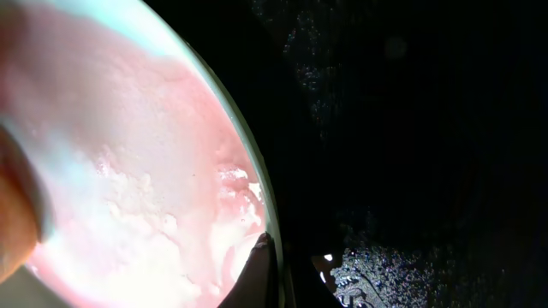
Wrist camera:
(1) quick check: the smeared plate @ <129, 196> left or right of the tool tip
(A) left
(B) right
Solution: A
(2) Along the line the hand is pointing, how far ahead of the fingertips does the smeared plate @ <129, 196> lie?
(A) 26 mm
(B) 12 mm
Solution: A
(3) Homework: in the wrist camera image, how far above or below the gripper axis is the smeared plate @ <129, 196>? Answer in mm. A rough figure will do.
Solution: up: 6 mm
